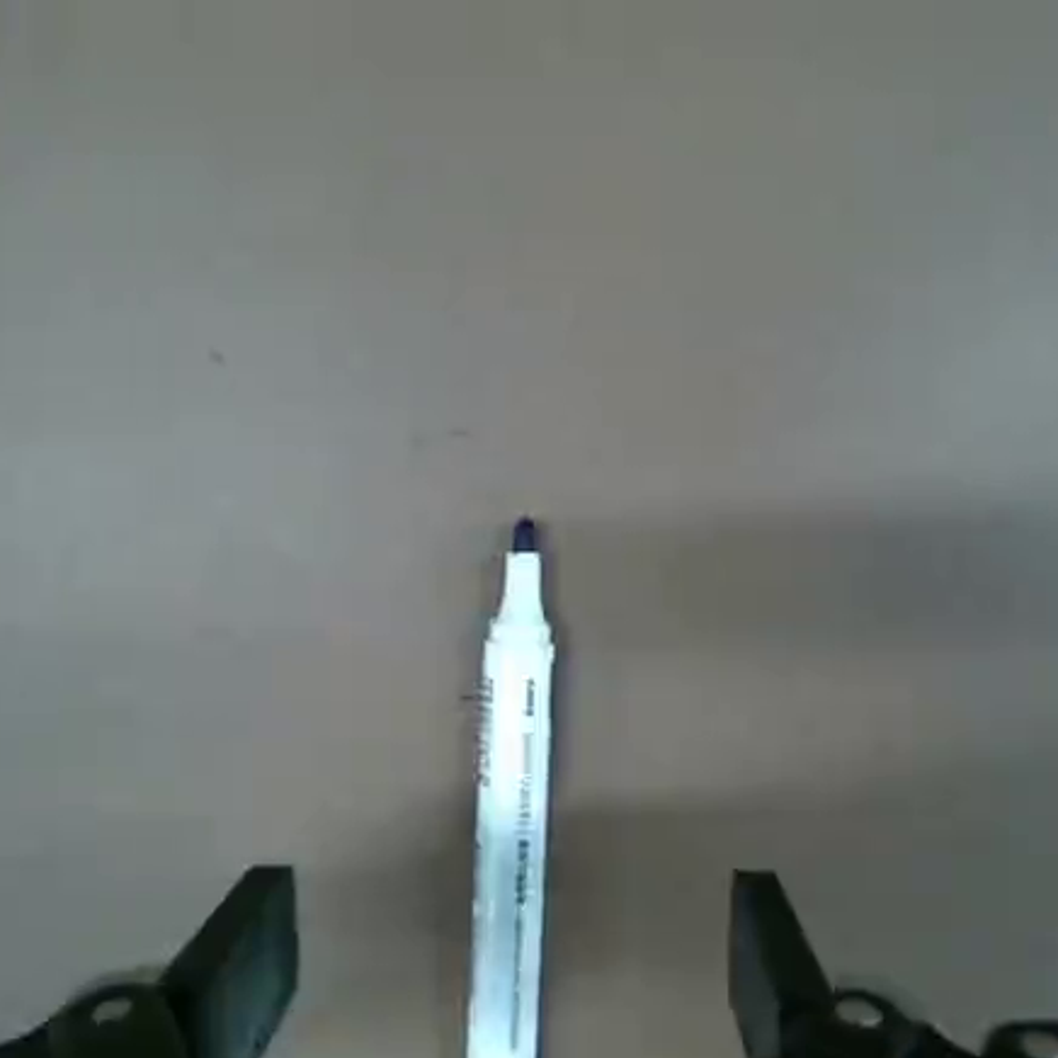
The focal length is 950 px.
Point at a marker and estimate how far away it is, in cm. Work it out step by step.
Position in the image: (518, 661)
Edge pixels: (477, 833), (545, 836)
Size in the image = √((545 − 477)² + (836 − 833)²) = 68 px
Physical size ≈ 1.4 cm
Distance = focal length × physical size / size in the image = 950 × 1.4 / 68 = 19.6 cm
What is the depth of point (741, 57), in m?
0.20
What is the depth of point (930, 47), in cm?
19.8
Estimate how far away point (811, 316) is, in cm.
20.2
